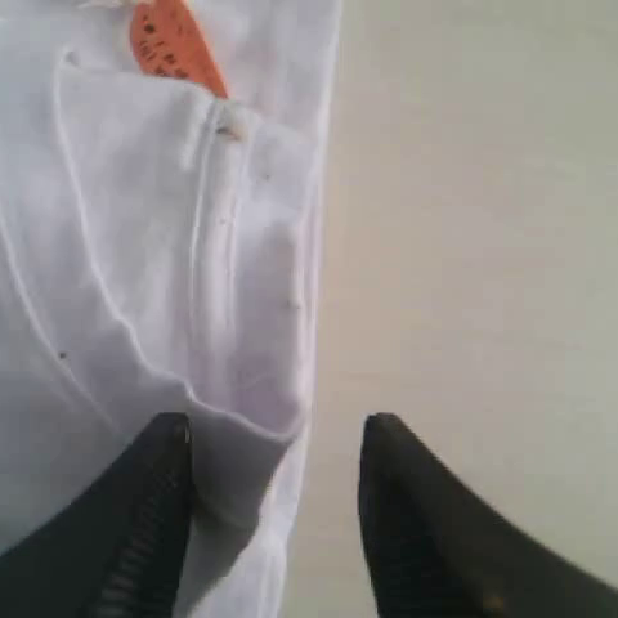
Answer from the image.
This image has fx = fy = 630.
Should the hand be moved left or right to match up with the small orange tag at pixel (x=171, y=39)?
left

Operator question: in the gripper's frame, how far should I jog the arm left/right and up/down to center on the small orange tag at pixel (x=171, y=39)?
left: 26 millimeters / up: 74 millimeters

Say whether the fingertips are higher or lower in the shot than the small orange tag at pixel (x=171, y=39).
lower

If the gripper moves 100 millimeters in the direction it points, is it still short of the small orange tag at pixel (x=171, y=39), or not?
no

